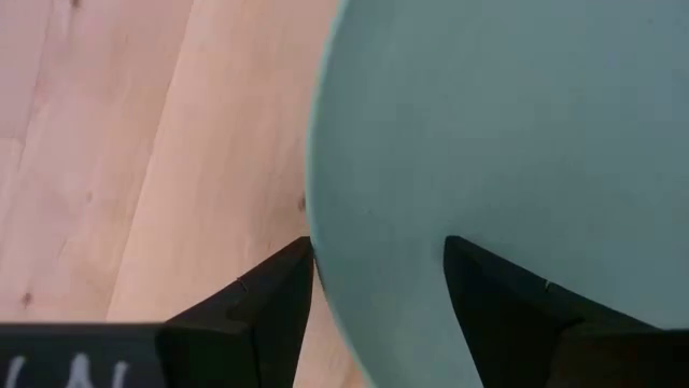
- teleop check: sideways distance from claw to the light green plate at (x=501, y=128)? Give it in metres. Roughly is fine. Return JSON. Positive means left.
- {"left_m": -0.03}
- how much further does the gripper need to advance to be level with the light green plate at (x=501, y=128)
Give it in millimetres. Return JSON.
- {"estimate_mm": 6}
